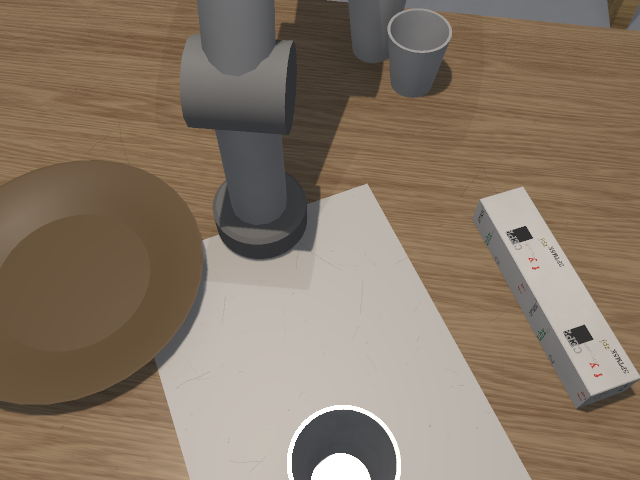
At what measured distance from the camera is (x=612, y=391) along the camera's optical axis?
0.520 m

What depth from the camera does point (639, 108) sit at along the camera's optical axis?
0.705 m

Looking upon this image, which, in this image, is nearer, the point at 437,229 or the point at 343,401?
the point at 343,401

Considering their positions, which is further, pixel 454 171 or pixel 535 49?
pixel 535 49

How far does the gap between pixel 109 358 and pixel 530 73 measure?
1.793 feet

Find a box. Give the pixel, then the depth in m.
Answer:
[554, 299], 0.546 m

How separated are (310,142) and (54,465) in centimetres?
38.9

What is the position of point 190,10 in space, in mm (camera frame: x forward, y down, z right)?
(790, -284, -160)

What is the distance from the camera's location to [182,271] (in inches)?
23.00

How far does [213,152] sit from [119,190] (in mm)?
105

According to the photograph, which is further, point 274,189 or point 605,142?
point 605,142

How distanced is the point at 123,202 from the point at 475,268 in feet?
1.144

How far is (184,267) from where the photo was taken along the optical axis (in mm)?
586

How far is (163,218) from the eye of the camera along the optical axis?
24.27 inches

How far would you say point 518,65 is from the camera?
2.426 feet

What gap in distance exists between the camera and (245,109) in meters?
0.445

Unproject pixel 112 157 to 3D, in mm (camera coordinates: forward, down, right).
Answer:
(673, -87, -219)

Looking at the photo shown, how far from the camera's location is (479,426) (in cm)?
52.7
